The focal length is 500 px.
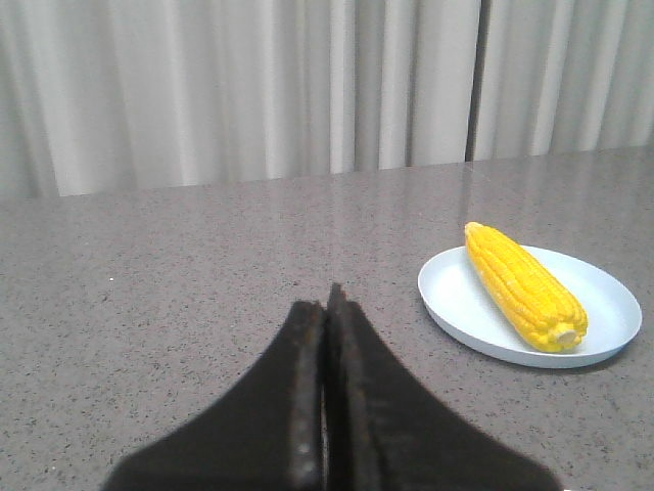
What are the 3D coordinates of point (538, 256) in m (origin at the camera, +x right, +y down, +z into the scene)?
(0.214, 0.034, 0.513)

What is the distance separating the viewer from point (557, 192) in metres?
0.720

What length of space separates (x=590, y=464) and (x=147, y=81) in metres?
0.684

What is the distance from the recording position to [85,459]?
0.312m

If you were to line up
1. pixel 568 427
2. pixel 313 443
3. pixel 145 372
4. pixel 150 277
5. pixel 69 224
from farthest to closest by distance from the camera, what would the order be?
pixel 69 224 > pixel 150 277 > pixel 145 372 > pixel 568 427 > pixel 313 443

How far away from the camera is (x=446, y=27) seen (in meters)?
0.793

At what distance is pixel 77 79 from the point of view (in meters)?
0.691

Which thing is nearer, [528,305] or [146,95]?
[528,305]

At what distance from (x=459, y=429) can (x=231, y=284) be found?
448 mm

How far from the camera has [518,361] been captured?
1.248 ft

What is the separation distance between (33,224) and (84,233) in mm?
86

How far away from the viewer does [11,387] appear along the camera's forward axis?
37.3 centimetres

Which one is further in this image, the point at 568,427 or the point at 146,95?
the point at 146,95

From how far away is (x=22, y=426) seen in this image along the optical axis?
33.8 cm

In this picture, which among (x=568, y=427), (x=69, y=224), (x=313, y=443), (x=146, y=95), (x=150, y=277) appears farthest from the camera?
(x=146, y=95)

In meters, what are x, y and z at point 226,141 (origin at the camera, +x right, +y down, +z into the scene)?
(-0.160, -0.128, 0.792)

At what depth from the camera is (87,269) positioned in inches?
21.20

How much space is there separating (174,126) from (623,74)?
0.779 metres

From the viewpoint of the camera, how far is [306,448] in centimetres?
6.3

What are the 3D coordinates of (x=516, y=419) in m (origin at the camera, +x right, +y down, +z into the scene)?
(0.125, 0.131, 0.335)

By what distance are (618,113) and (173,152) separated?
0.791m

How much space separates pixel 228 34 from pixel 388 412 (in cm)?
73.7

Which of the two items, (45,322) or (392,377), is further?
(45,322)
